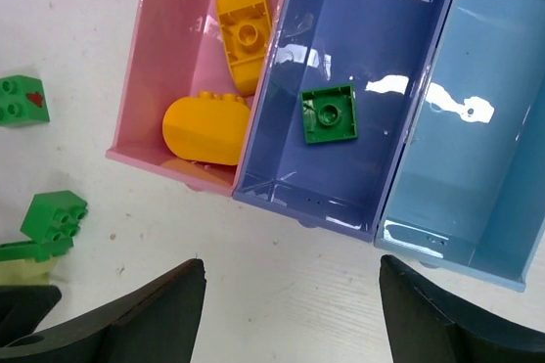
If the picture were rotated 90 degrees to the left, would the dark green lego @ 328,107 sit below or above the green brick @ 17,95?
Answer:
above
Does a rightward nudge carry the green brick @ 17,95 away from the centre or toward the centre of the image?
Answer:
toward the centre
